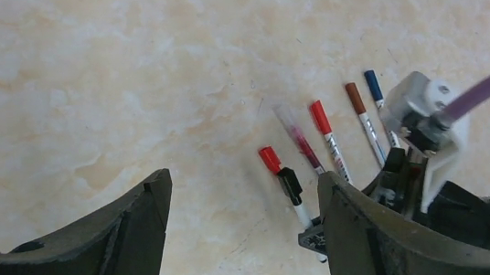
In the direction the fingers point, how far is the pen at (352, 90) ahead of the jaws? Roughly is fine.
Roughly 25 centimetres.
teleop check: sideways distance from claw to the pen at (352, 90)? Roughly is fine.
Right: 13 centimetres.
